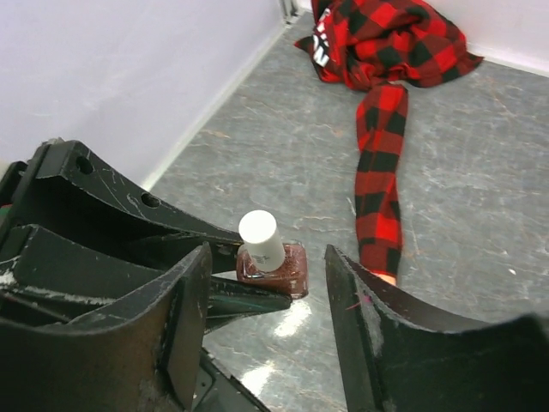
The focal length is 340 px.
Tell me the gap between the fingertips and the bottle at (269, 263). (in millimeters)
about 6 millimeters
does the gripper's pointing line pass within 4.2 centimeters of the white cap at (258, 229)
yes
